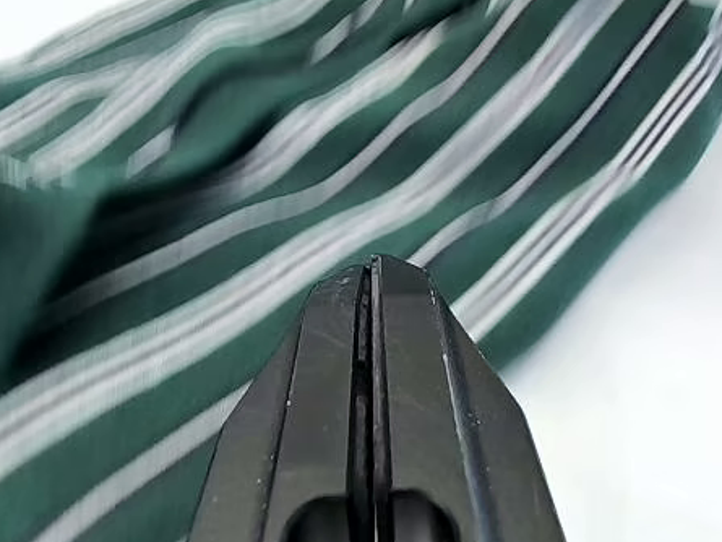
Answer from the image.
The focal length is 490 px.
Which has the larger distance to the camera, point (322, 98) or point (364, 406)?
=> point (322, 98)
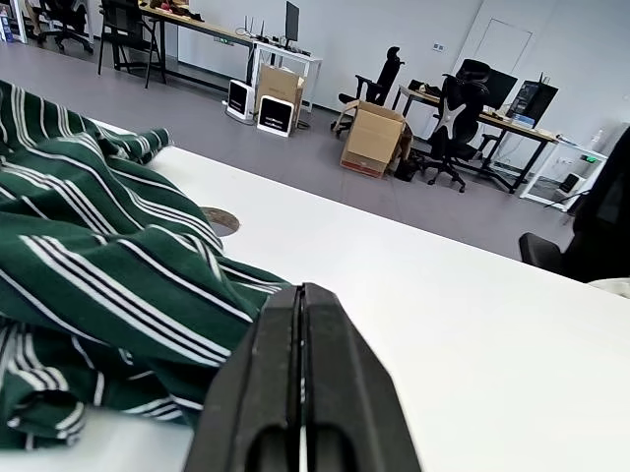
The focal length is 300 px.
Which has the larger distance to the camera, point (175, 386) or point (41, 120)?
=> point (41, 120)
